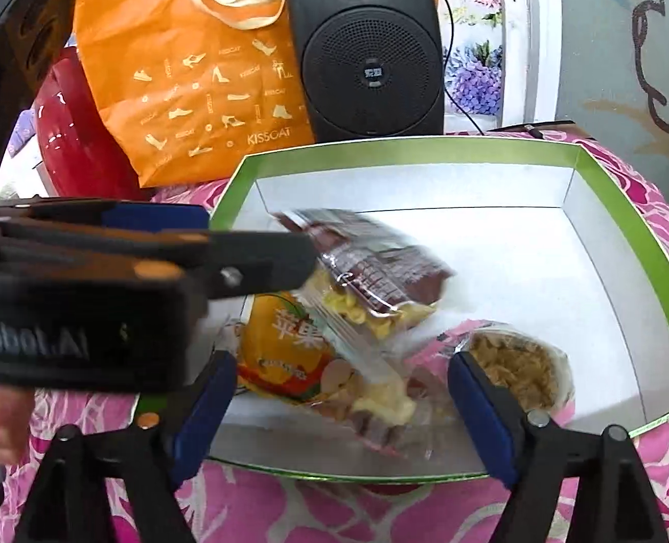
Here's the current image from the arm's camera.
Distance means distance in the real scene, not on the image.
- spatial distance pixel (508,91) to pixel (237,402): 46.8 cm
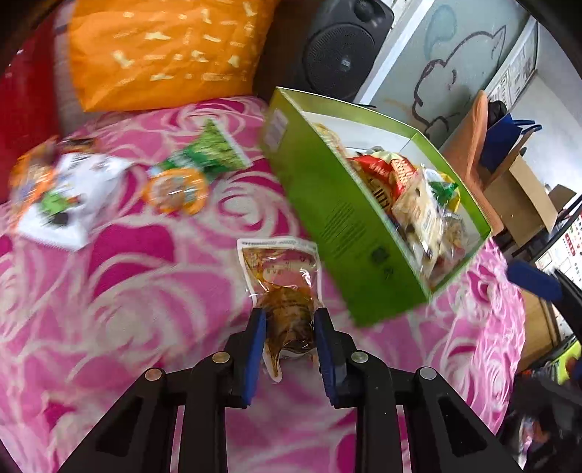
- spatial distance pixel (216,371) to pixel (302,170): 15.1 cm
